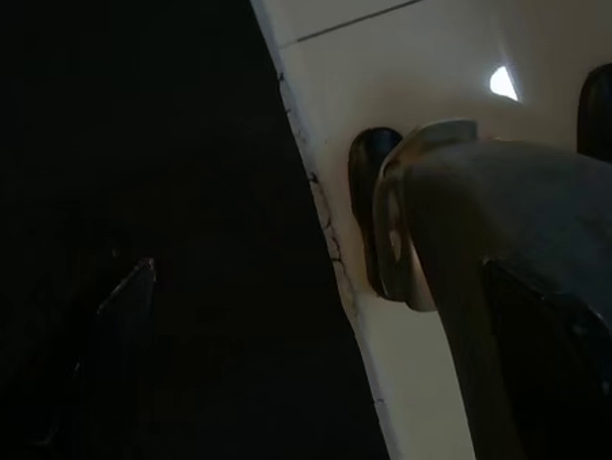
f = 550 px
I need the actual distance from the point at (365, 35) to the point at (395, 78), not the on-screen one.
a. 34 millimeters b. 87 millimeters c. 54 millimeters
c
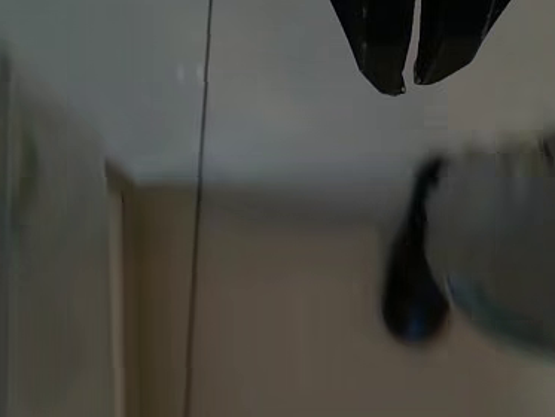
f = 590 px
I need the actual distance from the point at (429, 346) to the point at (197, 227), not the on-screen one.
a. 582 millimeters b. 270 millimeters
b
